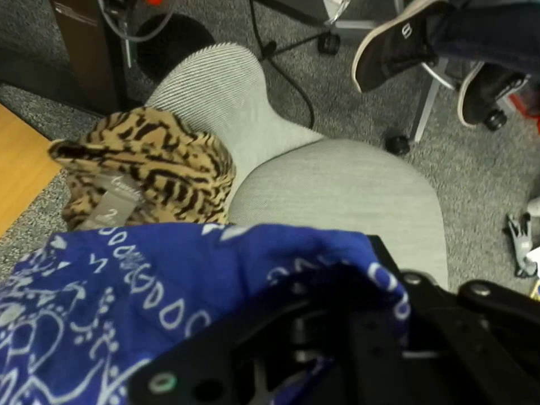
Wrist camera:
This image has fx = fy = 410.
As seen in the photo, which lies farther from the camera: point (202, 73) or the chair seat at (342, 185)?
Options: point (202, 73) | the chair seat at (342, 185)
the chair seat at (342, 185)
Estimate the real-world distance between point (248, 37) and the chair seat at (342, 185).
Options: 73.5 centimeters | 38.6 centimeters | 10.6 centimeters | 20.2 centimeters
73.5 centimeters
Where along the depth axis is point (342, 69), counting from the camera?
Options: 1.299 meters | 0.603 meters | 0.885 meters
1.299 meters
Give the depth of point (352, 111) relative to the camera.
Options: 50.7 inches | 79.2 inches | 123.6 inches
50.7 inches
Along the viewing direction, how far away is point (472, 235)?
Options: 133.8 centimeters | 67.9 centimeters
133.8 centimeters
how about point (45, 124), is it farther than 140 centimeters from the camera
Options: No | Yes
No
